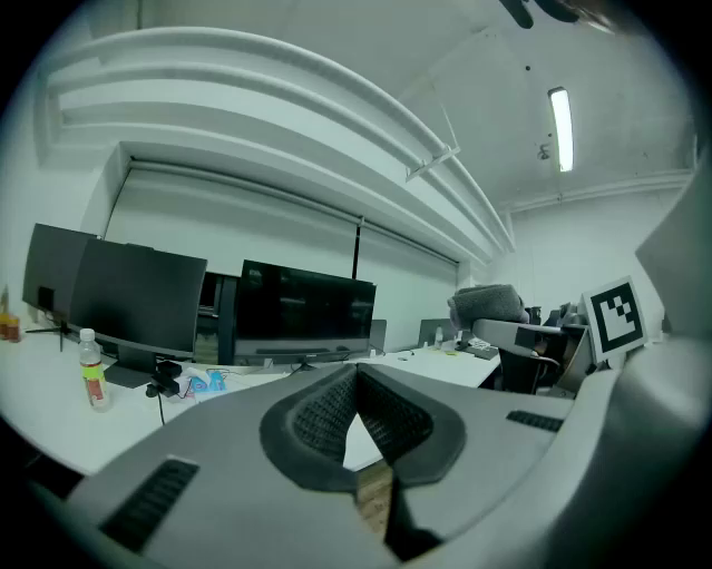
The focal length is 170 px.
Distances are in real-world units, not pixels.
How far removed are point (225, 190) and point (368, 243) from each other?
1169mm

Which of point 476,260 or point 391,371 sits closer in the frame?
point 391,371

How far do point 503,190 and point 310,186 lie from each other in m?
3.385

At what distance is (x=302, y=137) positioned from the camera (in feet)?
2.676

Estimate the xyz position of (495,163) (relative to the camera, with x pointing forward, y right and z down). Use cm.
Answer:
(173.4, 208.3, -180.3)

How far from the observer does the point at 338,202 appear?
118.9 cm

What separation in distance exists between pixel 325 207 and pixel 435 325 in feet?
4.587

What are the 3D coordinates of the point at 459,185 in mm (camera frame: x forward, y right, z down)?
(1879, 1416, -1350)

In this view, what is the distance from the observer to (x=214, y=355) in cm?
83.2

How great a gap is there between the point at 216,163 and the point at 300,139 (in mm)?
543

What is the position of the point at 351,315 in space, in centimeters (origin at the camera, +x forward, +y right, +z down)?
(84.4, -2.3, 15.8)

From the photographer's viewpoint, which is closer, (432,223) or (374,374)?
(374,374)

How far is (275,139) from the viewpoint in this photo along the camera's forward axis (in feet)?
2.622

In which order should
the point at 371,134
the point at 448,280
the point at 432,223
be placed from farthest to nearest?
the point at 448,280
the point at 432,223
the point at 371,134

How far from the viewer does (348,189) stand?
110.7 cm

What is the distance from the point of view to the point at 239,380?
0.567 m

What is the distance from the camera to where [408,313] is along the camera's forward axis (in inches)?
67.54

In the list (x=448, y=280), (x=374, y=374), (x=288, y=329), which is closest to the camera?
(x=374, y=374)

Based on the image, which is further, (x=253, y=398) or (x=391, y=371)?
(x=391, y=371)

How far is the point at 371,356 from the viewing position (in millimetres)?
1088

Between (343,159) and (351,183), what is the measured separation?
180 mm

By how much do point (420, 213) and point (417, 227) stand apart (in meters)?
0.175

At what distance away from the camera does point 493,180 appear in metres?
2.068
